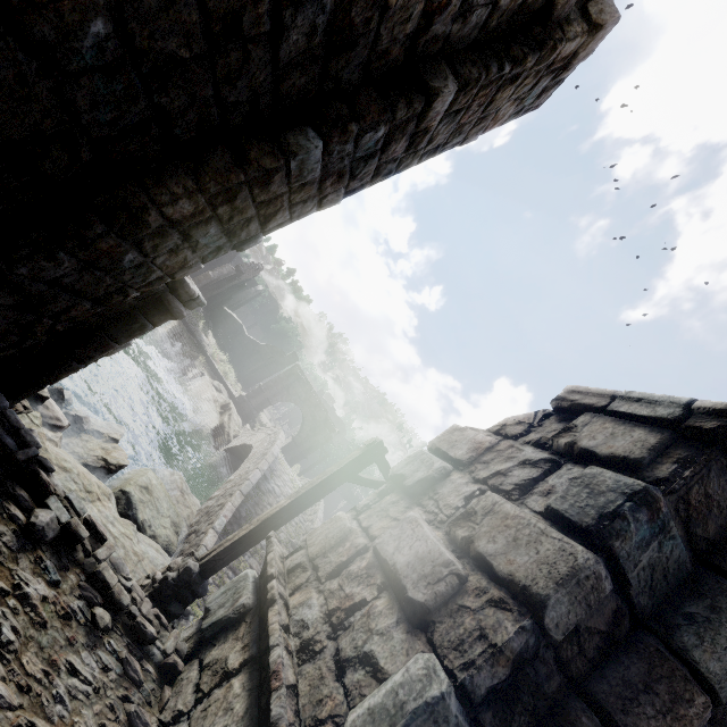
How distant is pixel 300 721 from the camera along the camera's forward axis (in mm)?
2324

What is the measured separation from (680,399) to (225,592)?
15.8 ft

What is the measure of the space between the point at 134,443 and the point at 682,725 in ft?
53.6

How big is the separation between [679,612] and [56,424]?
10615 mm

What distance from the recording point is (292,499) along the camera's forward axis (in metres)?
6.14

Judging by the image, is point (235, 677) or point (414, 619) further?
point (235, 677)

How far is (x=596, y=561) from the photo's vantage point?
90.6 inches

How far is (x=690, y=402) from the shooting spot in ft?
9.53

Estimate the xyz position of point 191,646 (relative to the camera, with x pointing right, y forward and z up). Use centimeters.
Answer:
(-173, 364, -284)

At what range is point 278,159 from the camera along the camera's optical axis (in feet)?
9.68

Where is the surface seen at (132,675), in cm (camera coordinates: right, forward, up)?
(-191, 301, -258)

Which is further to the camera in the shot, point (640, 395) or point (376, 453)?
point (376, 453)

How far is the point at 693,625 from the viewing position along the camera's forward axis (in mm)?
2320

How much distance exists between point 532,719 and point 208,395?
1038 inches

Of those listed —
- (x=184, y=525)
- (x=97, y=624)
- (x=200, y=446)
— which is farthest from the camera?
(x=200, y=446)

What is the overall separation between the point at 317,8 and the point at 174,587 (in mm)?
6968

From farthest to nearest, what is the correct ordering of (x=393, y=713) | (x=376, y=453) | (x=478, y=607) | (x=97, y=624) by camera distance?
1. (x=376, y=453)
2. (x=97, y=624)
3. (x=478, y=607)
4. (x=393, y=713)

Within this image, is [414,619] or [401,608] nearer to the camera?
[414,619]

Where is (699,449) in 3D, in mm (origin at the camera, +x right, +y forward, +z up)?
(2453, 2656, -627)

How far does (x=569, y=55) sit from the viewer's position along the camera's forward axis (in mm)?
4020

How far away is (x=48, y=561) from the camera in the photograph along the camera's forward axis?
292cm

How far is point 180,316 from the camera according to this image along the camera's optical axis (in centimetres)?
517

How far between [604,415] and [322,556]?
3171mm
